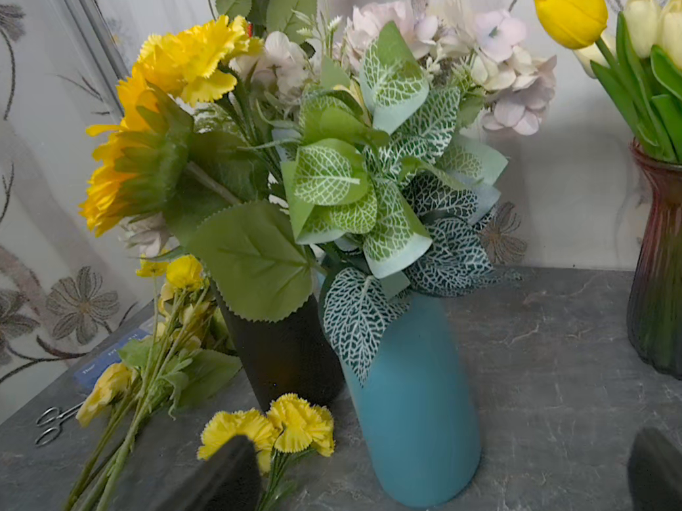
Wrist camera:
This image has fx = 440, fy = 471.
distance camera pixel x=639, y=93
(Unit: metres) It's 0.275 metres away.
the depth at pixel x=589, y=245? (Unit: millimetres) I'd say 549 millimetres.
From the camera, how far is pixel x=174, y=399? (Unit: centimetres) 54.2 centimetres, roughly.
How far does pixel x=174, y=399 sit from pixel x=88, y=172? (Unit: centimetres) About 44.3 centimetres, straight-line.
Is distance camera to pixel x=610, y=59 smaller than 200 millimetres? No.
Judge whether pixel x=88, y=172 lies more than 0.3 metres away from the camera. Yes.
